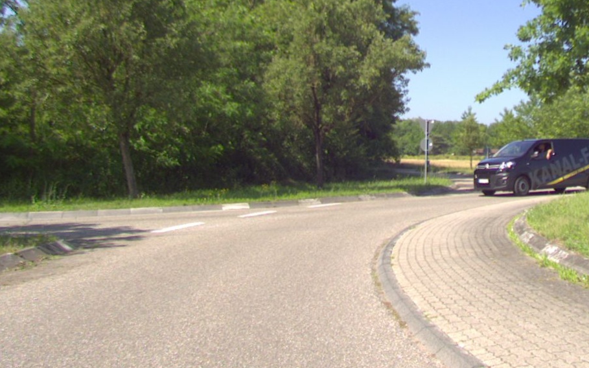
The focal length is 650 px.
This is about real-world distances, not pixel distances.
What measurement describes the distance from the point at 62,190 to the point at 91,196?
0.93 meters

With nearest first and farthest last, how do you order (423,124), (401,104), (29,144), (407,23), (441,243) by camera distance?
1. (441,243)
2. (401,104)
3. (29,144)
4. (423,124)
5. (407,23)

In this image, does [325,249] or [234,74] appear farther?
[234,74]

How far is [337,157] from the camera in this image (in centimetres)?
2934

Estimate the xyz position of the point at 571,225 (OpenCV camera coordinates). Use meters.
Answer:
(4.04, 0.61, 9.03)

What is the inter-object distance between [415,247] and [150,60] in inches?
450

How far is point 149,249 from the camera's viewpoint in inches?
422

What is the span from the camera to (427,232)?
1105cm

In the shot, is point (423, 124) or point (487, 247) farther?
point (423, 124)

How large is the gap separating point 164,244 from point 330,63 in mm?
12701

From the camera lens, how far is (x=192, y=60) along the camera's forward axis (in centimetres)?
2060

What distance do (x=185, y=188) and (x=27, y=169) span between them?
5.21 meters

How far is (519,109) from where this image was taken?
51.4m

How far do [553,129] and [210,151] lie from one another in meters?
25.7

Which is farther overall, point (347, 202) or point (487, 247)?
point (347, 202)

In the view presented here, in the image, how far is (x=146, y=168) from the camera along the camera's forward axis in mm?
25705

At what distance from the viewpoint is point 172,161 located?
971 inches

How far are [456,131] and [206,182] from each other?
39.7 meters

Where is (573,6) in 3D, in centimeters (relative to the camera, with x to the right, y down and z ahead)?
(386, -239, 840)

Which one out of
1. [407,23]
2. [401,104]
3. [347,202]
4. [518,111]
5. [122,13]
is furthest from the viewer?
[518,111]

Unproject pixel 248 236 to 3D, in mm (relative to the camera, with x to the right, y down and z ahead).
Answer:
(-798, 920, 12192)

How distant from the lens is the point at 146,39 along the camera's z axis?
737 inches

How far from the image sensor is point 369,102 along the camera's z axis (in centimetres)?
2212
